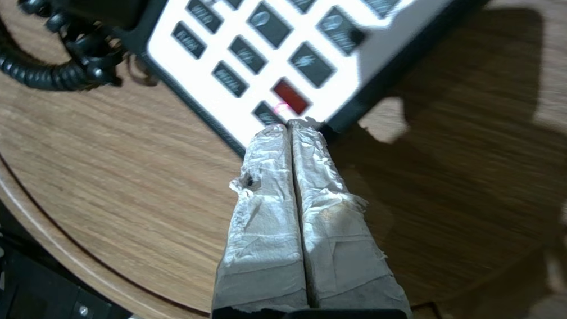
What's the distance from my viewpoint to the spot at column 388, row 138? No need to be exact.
About 16 cm.
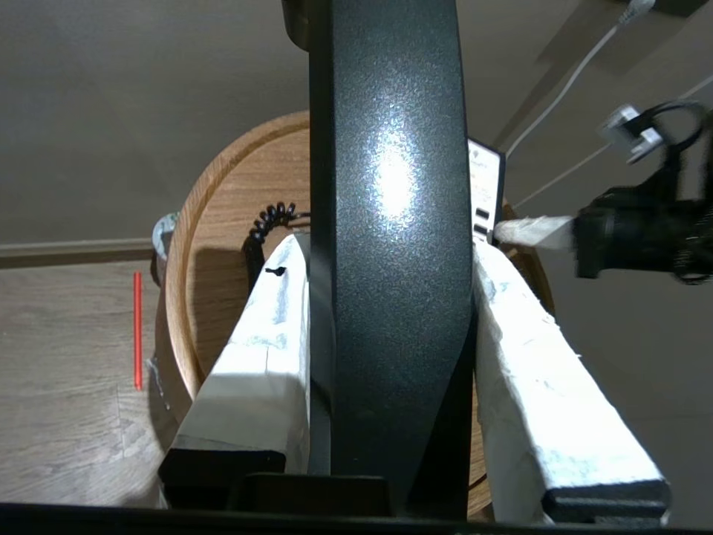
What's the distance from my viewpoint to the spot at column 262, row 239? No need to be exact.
About 42 cm.
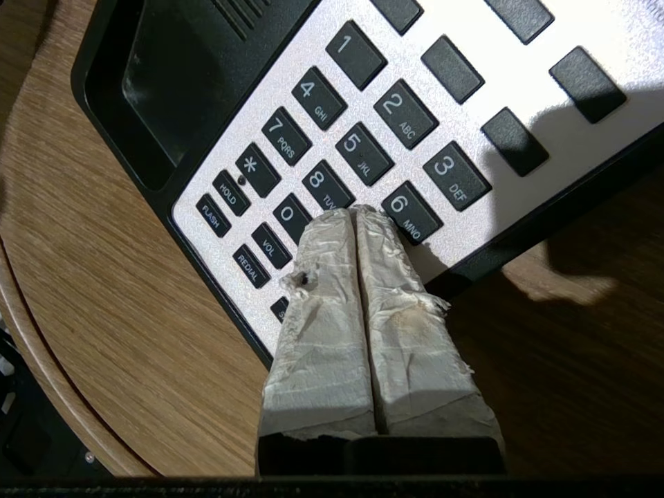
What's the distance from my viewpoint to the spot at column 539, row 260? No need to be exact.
About 14 cm.
